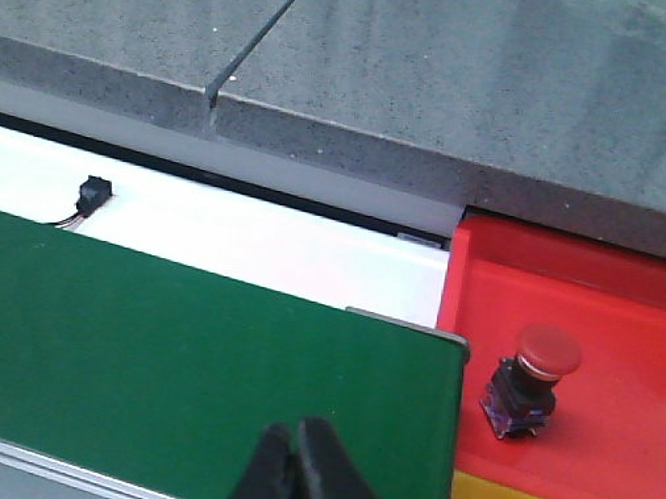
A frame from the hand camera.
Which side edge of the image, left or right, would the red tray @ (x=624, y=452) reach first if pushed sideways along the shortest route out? right
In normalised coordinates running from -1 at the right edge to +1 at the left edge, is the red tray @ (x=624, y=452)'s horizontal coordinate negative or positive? negative
